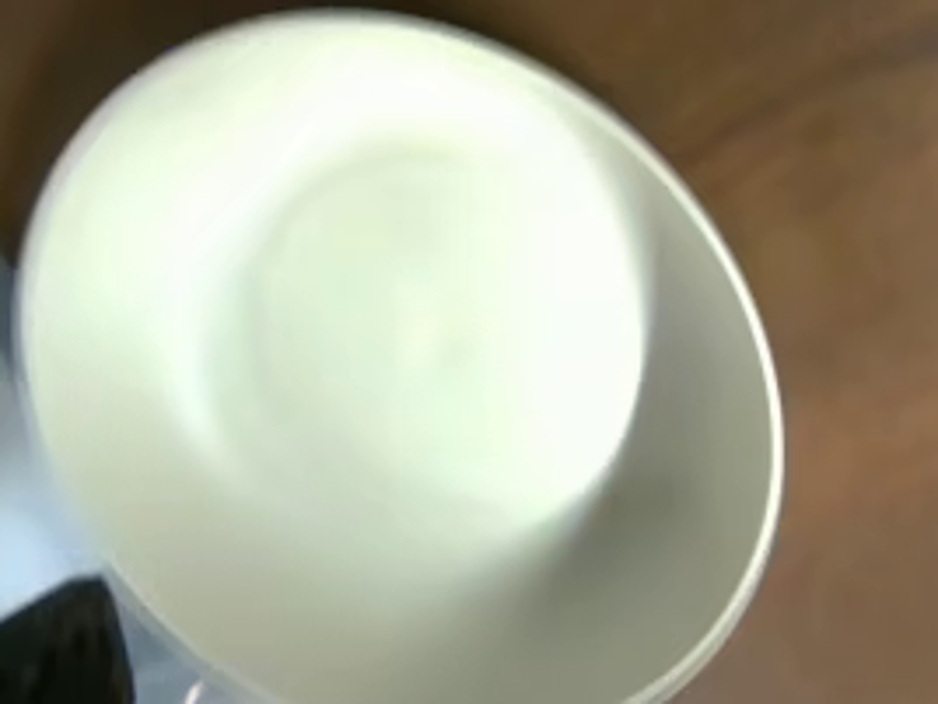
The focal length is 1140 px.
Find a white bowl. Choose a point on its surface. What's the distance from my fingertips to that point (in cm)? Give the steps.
Where the fingertips would meet: at (599, 641), depth ≈ 9.5 cm
White bowl: at (397, 369), depth ≈ 32.6 cm
Ahead = object depth − fingertip depth = 32.6 − 9.5 = 23.1 cm
Right of the fingertips ≈ -5.9 cm
Down from the fingertips ≈ 0.7 cm
Total distance = √(ahead² + right² + down²) = √(23.1² + (-5.9)² + 0.7²) = 23.9 cm
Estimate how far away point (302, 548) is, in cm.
34.3
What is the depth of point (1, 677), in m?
0.079
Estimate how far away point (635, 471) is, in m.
0.321
